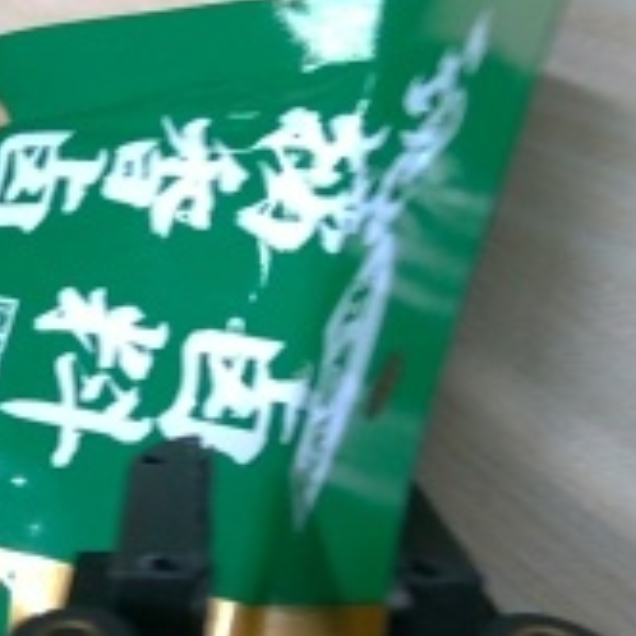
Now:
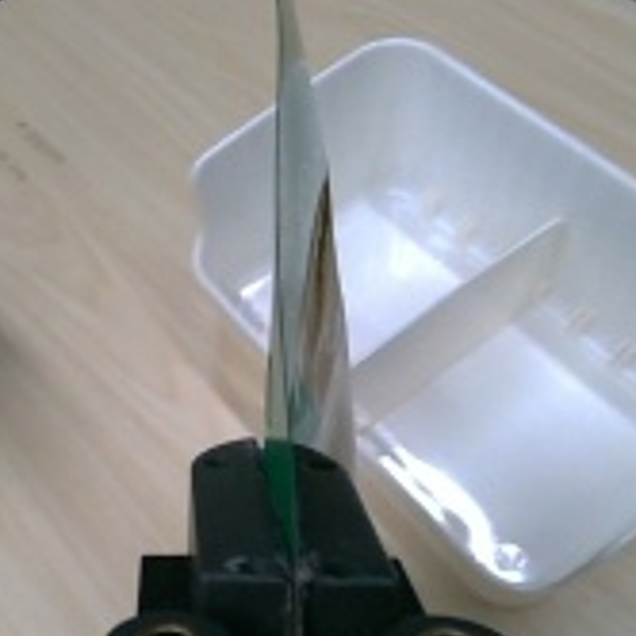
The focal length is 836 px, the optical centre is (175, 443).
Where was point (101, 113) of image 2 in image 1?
out of view
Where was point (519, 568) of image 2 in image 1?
out of view
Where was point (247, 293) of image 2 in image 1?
out of view
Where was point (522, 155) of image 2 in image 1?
out of view
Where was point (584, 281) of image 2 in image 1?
out of view
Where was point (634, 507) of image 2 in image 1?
out of view
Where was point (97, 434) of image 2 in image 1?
out of view
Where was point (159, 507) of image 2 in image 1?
out of view
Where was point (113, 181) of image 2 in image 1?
out of view
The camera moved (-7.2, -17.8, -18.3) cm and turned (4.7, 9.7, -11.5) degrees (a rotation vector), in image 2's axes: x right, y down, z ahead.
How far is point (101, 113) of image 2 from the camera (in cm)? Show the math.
In image 1: out of view, so can't triangulate
Depth ≈ 52.8 cm
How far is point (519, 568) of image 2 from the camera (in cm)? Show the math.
In image 1: out of view, so can't triangulate
Depth ≈ 35.7 cm
